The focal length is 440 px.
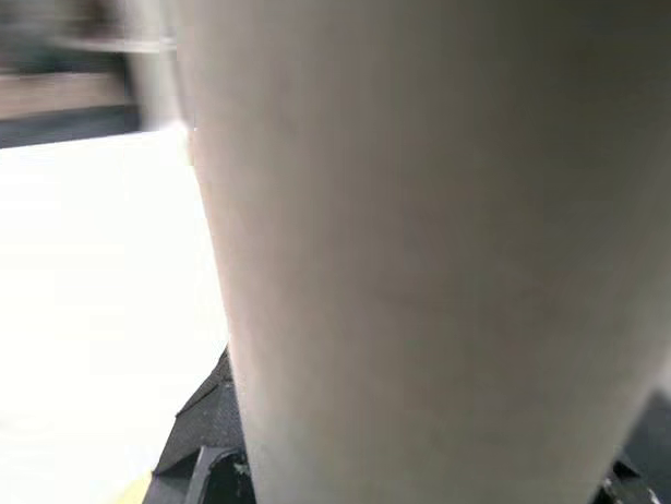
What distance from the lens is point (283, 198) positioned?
1.75 inches

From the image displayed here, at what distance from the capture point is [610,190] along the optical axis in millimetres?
39

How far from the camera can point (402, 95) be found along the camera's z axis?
3.8cm

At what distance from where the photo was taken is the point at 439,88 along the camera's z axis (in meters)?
0.037

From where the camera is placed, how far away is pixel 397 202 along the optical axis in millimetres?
41

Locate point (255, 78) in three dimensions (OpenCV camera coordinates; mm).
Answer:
(-7, -16, 41)

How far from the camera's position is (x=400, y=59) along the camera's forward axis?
37 mm

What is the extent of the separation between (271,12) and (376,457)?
5.2 centimetres

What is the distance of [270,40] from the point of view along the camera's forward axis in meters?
0.040

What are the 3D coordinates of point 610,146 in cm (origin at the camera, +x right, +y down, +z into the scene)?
(2.4, -0.9, 3.8)

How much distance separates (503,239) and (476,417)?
0.075 feet

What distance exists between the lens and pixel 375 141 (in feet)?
0.130

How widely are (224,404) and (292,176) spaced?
40 millimetres

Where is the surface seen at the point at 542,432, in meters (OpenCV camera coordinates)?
(0.025, 0.022, 0.053)

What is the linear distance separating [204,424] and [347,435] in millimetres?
22

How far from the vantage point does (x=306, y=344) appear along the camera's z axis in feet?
0.169

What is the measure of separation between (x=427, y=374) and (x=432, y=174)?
0.023 meters

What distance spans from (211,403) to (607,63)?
0.063m
